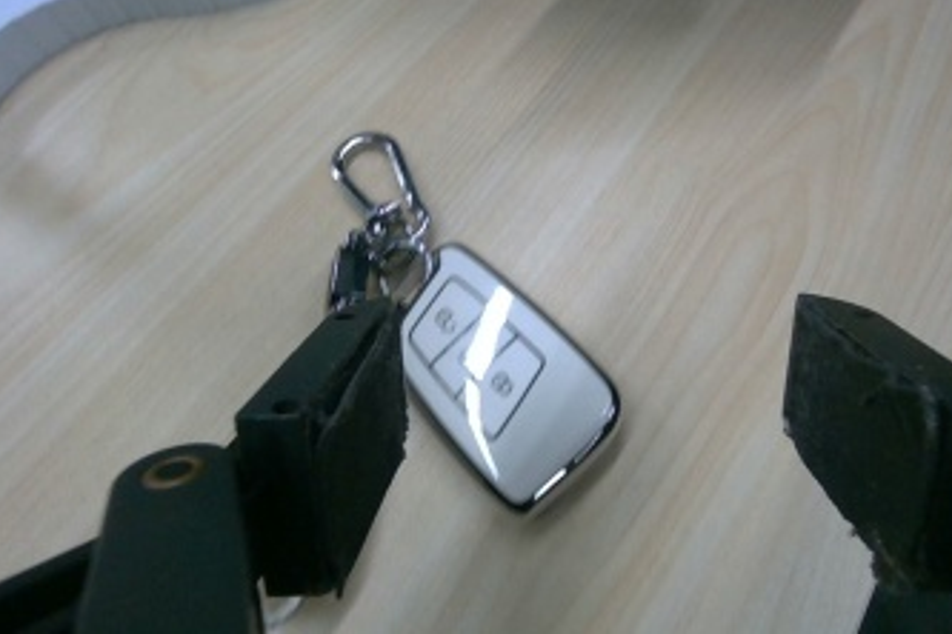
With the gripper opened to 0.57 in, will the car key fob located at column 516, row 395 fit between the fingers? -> no
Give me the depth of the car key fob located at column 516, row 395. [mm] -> 148 mm
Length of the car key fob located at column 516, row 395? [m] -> 0.058 m
